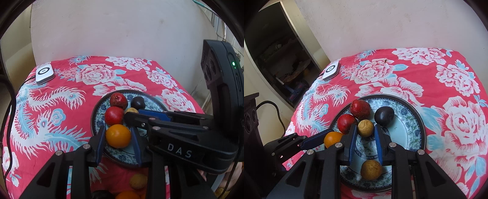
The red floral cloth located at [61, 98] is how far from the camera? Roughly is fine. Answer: 7 inches.
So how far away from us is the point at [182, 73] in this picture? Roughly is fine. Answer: 21 inches.
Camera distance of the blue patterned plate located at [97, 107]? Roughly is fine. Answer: 6 inches.
